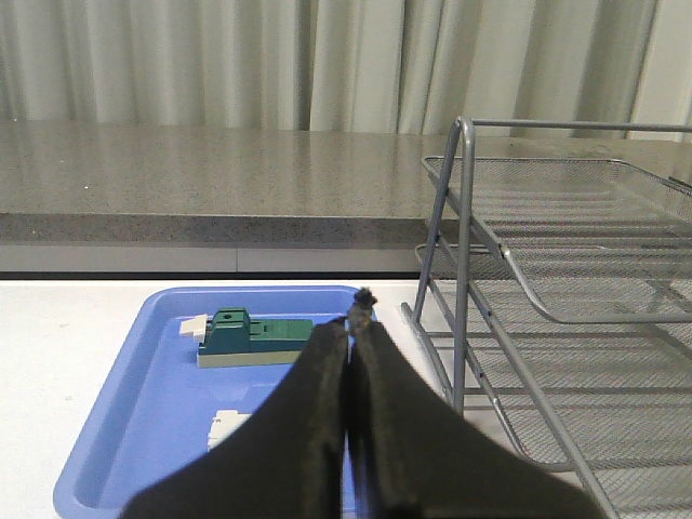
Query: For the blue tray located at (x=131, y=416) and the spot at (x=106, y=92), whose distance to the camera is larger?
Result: The spot at (x=106, y=92).
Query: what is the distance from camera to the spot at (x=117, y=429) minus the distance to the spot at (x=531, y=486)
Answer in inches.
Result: Roughly 15.1 in.
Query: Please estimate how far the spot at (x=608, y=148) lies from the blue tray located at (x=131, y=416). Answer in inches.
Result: Roughly 41.5 in.
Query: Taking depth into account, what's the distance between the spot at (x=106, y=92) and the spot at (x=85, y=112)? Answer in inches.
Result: Roughly 3.1 in.
